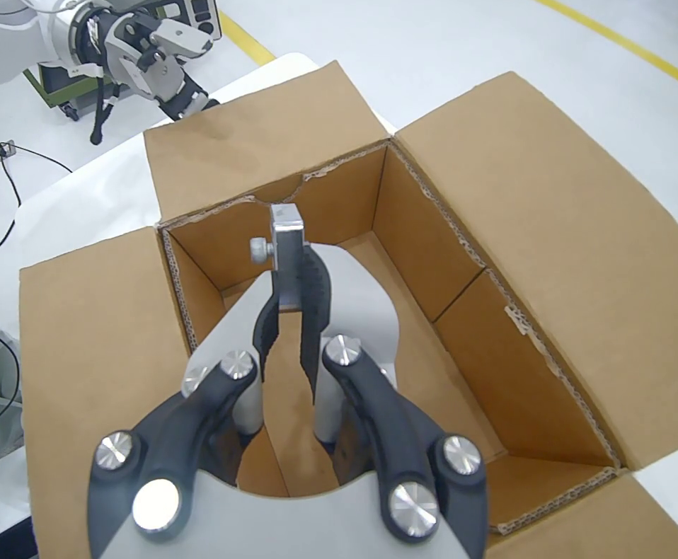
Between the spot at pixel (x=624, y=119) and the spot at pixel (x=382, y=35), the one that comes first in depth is the spot at pixel (x=624, y=119).
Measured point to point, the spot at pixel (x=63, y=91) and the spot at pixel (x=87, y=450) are 1.68m apart.
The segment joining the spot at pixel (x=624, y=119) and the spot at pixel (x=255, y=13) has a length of 1.79m.
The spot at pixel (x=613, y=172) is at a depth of 0.26m.
